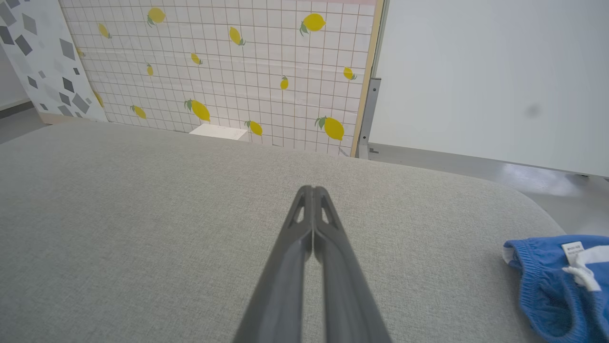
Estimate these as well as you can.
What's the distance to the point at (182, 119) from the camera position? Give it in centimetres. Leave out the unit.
109.1

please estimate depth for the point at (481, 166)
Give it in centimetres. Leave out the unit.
106.7

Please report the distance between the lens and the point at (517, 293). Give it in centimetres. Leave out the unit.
23.4

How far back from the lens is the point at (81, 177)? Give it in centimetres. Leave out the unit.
35.1

